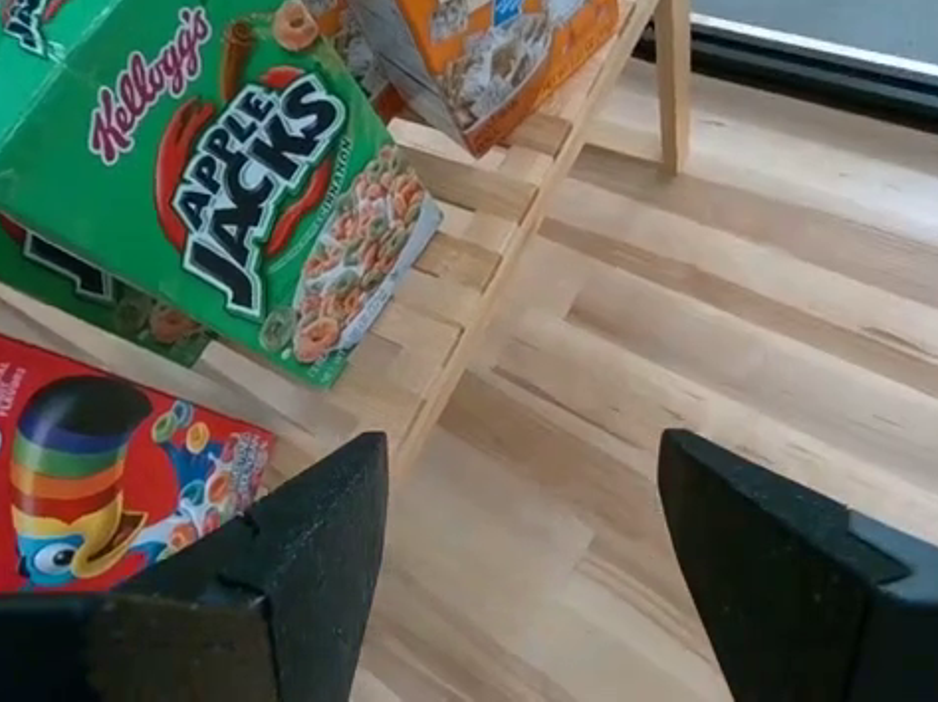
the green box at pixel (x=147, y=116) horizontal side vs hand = left
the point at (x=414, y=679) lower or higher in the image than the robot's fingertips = lower
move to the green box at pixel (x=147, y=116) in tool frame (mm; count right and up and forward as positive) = (-75, 54, 40)
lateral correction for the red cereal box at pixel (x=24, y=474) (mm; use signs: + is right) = -105
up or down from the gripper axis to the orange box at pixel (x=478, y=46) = up
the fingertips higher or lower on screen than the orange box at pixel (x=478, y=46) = lower
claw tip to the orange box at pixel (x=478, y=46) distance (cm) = 13.4
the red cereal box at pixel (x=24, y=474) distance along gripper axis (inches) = 0.8
